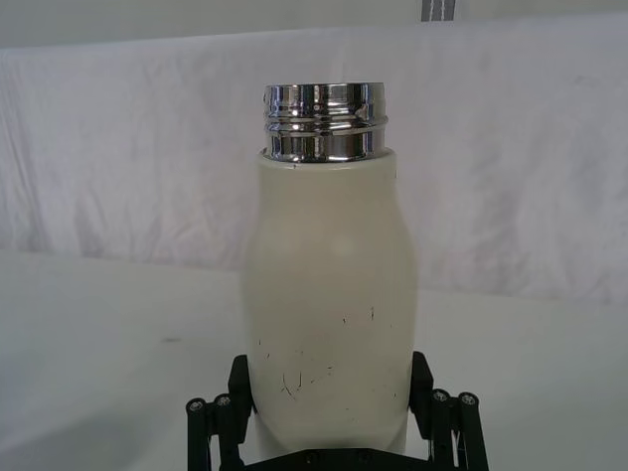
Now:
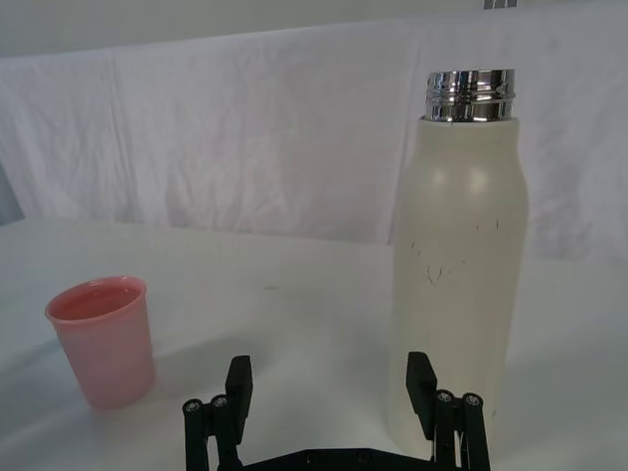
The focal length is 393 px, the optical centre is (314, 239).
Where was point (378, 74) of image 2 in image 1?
[302, 87]
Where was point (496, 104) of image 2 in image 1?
[358, 135]
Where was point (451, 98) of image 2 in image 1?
[295, 126]
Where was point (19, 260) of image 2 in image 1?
out of view
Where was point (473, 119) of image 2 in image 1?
[327, 159]
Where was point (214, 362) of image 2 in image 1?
[61, 454]
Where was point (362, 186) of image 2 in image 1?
hidden
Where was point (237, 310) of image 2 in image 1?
[118, 371]
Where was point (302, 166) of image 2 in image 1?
[224, 188]
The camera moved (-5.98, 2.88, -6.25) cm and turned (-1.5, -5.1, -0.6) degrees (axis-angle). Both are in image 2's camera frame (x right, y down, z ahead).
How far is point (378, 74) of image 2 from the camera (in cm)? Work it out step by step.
In image 1: (302, 87)
Lens distortion: small
Without the rotation = (302, 87) rotated by (1.5, 5.1, 0.6) degrees = (339, 75)
Parallax in x = 339 - 378 = -39 px
Pixels from centre = 339 - 314 = 25 px
Depth = (focal length · move right - pixels from centre · move ahead) / parallax = (393 · (-5.98) - 25 · (-6.25)) / (-39) = (-2350.14 - (-156.25)) / (-39) = -2193.89 / (-39) = 56.3 cm
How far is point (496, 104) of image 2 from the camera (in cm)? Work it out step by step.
In image 1: (358, 135)
Lens distortion: small
Without the rotation = (358, 135) rotated by (1.5, 5.1, 0.6) degrees = (396, 123)
Parallax in x = 396 - 496 = -100 px
Pixels from centre = 396 - 314 = 82 px
Depth = (focal length · move right - pixels from centre · move ahead) / parallax = (393 · (-5.98) - 82 · (-6.25)) / (-100) = (-2350.14 - (-512.5)) / (-100) = -1837.64 / (-100) = 18.4 cm
